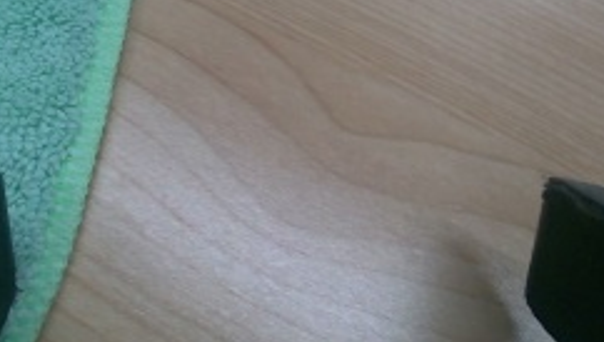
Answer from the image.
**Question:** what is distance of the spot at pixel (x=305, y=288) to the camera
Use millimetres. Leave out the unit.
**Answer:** 103

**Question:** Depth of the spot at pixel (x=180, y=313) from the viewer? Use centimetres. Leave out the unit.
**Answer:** 9.6

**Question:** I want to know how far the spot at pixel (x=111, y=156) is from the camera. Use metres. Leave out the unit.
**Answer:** 0.105

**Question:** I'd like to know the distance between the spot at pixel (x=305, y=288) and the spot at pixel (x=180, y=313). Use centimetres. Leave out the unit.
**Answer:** 2.4

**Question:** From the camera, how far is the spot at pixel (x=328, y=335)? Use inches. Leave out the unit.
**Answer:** 4.0

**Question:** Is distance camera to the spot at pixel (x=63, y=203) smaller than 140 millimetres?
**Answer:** Yes

